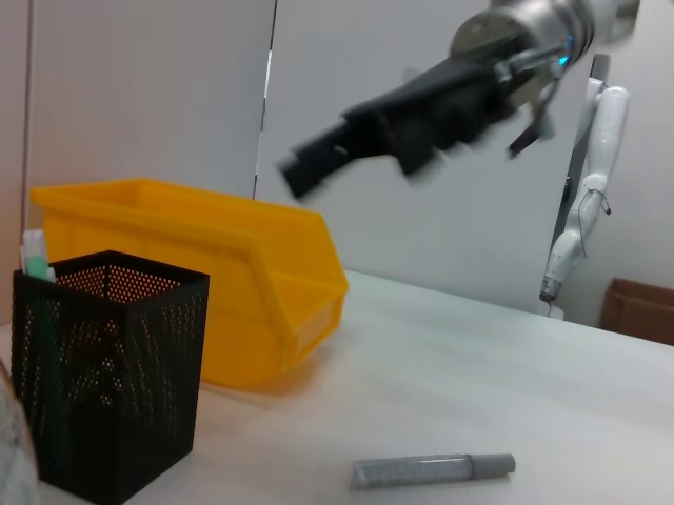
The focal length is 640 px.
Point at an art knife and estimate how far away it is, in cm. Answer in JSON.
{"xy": [432, 469], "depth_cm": 38.8}
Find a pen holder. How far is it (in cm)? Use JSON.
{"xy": [111, 368], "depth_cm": 30.9}
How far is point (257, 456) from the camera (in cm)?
39.3
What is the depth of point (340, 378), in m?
0.521
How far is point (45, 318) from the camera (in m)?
0.317
